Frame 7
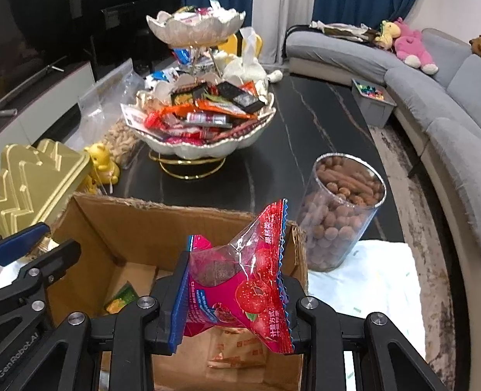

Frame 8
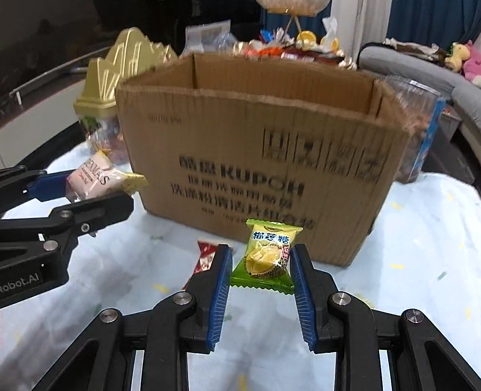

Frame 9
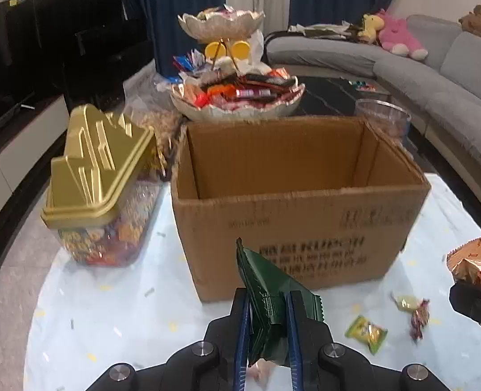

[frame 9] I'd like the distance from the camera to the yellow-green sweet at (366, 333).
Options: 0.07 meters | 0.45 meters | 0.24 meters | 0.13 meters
0.24 meters
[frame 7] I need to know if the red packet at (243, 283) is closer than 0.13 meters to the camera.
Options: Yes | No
Yes
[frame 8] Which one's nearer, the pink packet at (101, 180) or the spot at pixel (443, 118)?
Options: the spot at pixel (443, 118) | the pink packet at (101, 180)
the pink packet at (101, 180)
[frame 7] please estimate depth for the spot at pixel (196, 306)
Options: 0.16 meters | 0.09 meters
0.09 meters
